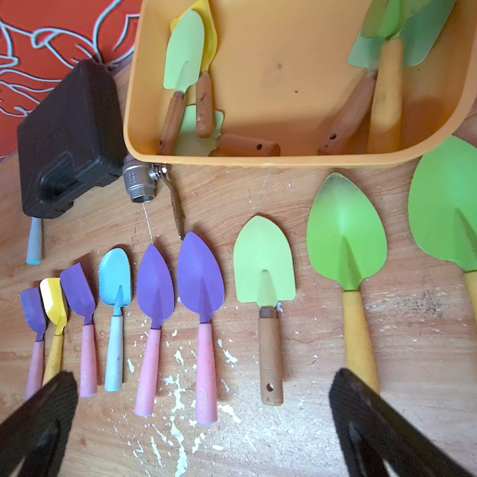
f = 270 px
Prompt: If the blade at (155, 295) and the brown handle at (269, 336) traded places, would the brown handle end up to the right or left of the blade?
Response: Left.

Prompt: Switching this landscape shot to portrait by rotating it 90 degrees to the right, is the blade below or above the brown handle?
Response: Above.

